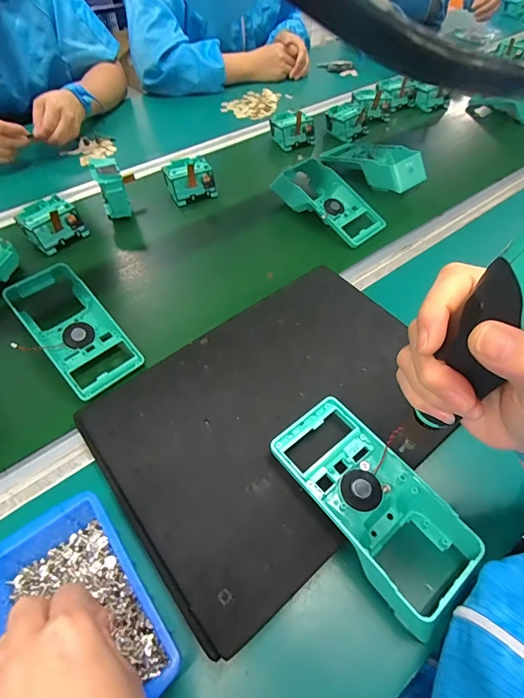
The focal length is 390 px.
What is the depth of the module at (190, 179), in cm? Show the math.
Endpoints: (167, 187), (213, 174)
Physical size ≈ 8.2 cm
Size in pixels = √((213 - 167)² + (187 - 174)²) = 48 px
Depth = focal length × physical size / size in pixels = 390 × 8.2 / 48 = 66.6 cm
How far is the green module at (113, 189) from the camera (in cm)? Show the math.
Endpoints: (99, 158), (123, 219)
Physical size ≈ 10.2 cm
Size in pixels = √((123 - 99)² + (219 - 158)²) = 66 px
Depth = focal length × physical size / size in pixels = 390 × 10.2 / 66 = 60.3 cm
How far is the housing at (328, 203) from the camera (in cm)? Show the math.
Endpoints: (290, 168), (367, 241)
Physical size ≈ 17.0 cm
Size in pixels = √((367 - 290)² + (241 - 168)²) = 106 px
Depth = focal length × physical size / size in pixels = 390 × 17.0 / 106 = 62.5 cm
